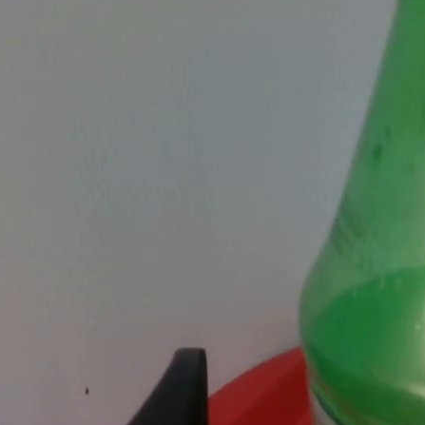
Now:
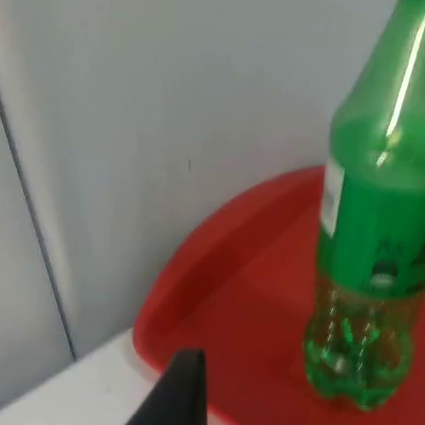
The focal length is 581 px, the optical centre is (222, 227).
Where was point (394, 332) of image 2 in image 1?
out of view
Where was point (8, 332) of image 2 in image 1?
out of view
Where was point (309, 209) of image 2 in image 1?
[300, 416]
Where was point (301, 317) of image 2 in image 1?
out of view
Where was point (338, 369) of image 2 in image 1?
out of view
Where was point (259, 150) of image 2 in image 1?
[204, 336]
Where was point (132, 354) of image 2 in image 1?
out of view
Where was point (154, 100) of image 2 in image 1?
out of view
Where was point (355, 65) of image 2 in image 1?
[324, 194]
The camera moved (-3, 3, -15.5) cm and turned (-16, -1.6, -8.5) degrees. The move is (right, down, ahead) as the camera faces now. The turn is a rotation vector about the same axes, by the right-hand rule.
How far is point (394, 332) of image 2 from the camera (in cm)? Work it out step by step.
In image 1: out of view, so can't triangulate
Depth ≈ 29.7 cm
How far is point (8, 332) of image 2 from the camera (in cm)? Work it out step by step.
In image 1: out of view, so can't triangulate
Depth ≈ 35.6 cm
